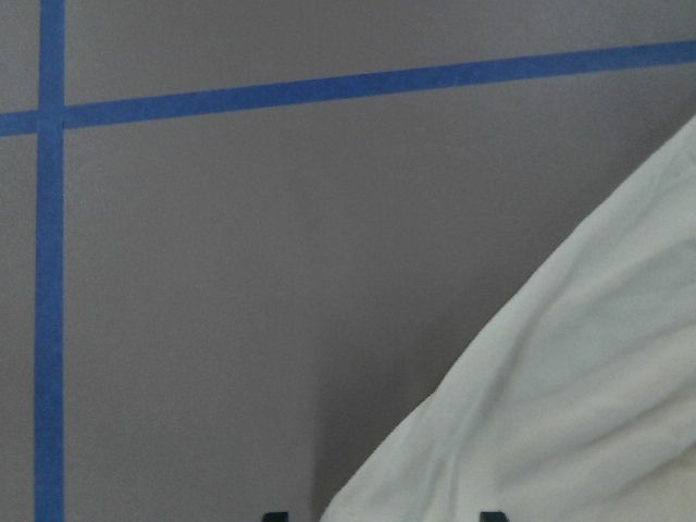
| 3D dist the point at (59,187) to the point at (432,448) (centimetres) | 16.6 |
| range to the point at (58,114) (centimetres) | 19.9 |
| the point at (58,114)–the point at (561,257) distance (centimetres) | 19.8 |
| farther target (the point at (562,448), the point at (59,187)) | point at (59,187) |
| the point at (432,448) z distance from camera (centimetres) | 16.3 |
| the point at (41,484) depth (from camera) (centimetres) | 17.0 |
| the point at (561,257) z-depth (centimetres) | 17.6 |
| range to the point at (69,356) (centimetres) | 17.9 |
